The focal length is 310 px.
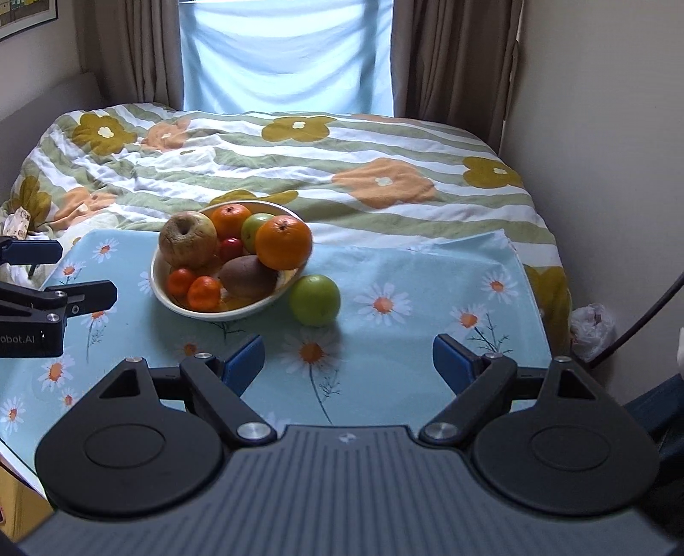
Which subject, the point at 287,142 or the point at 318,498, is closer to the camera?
the point at 318,498

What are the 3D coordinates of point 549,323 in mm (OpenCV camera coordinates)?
(430, 127, 566)

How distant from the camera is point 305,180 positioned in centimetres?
88.1

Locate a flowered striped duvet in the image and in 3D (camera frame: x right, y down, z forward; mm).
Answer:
[299, 158], at (-149, -331, 971)

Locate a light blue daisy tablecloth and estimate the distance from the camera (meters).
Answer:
[427,308], 0.349 meters

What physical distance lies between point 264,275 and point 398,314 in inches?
5.90

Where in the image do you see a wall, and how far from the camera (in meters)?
[598, 128], 0.639 meters

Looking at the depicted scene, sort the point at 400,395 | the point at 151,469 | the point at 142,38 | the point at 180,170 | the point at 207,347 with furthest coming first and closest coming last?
1. the point at 142,38
2. the point at 180,170
3. the point at 207,347
4. the point at 400,395
5. the point at 151,469

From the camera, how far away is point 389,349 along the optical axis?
311mm

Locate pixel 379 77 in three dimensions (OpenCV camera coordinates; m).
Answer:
(0.168, -0.934, 1.406)

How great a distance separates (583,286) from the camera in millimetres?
745

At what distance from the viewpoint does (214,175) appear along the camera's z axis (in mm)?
916

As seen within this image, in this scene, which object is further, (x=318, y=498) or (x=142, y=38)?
(x=142, y=38)

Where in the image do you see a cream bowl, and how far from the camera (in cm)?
[162, 291], 31.7 cm

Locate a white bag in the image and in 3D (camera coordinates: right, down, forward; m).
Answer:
(594, 329), at (0.636, 0.171, 0.620)

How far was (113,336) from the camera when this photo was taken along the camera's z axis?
0.296m

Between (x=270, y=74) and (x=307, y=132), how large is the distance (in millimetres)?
623

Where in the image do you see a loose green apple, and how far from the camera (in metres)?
(315, 300), 0.303 metres

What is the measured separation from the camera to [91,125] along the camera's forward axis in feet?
3.080

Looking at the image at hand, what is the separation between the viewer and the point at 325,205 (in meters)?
0.762

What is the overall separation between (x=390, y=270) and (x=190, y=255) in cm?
23.9

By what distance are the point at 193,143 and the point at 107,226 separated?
494mm

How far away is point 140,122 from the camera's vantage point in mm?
1177
